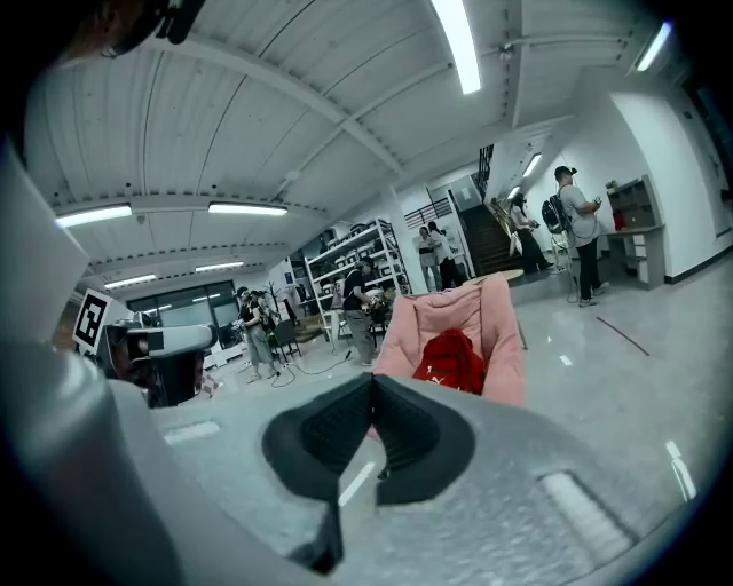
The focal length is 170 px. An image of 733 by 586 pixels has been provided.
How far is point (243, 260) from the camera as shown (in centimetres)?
456.9

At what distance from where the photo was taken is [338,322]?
2.271 metres

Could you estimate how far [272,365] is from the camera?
2709 millimetres

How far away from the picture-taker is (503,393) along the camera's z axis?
15.87 inches

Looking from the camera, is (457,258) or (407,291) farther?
(457,258)

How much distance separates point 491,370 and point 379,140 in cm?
298.2

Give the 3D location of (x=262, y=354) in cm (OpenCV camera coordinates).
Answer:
(-180.3, 110.2, 260.6)

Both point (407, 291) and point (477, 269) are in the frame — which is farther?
point (477, 269)

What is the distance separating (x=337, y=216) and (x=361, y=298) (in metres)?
2.542

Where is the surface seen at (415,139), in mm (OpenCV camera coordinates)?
(746, -2405, 2194)

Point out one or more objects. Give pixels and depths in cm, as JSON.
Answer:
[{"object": "chair", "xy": [502, 323], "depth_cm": 60.9}, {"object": "backpack", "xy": [452, 357], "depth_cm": 68.2}]

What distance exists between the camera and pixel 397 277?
118.37 inches

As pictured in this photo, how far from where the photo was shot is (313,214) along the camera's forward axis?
3644 millimetres

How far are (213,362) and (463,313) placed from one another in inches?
241.82

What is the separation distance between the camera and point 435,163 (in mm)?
2545

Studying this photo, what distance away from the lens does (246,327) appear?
2.566 metres

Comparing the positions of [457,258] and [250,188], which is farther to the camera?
[457,258]

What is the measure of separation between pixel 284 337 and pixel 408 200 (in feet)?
17.131
